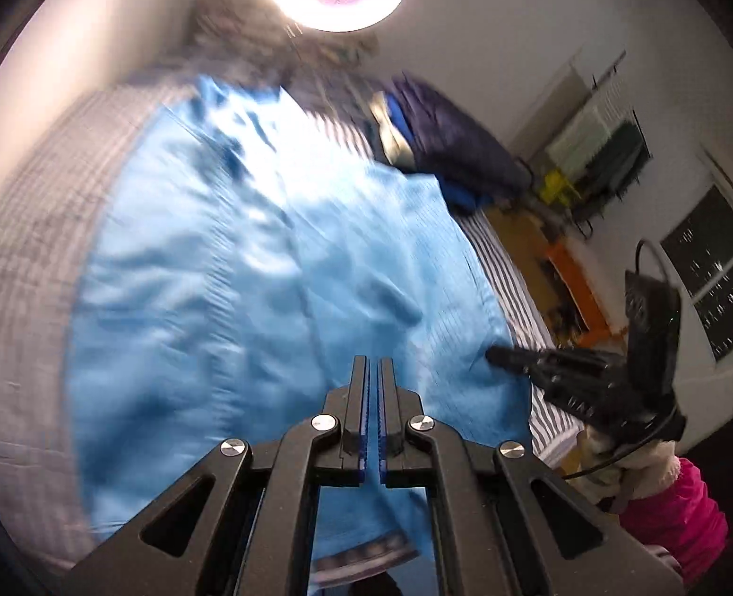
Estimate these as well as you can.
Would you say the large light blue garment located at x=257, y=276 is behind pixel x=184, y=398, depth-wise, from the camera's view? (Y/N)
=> Y
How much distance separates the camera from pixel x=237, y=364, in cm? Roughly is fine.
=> around 21 centimetres
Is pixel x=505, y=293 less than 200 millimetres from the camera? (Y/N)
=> N
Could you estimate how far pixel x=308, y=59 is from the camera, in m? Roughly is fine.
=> around 0.89 metres
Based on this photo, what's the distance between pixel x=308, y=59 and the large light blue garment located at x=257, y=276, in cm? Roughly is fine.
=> around 115 centimetres
